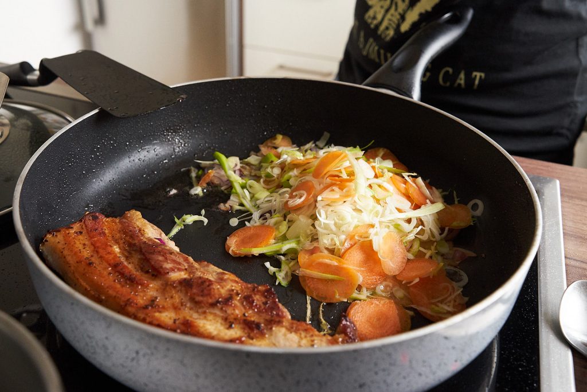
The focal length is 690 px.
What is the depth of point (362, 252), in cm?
40.4
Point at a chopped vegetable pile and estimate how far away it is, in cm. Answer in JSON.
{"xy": [346, 227], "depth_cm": 41.2}
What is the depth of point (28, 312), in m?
0.343
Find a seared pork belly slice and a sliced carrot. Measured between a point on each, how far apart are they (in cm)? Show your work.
Seared pork belly slice: pixel (172, 286), depth ~ 33.3 cm
Sliced carrot: pixel (378, 318), depth ~ 36.0 cm
Offset in the image plane ~ 10.4 cm
Depth offset = 36.0 - 33.3 = 2.7 cm
Distance = sqrt(offset in the image plane**2 + depth offset**2) = sqrt(10.4**2 + 2.7**2) = 10.7 cm
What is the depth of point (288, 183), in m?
0.455
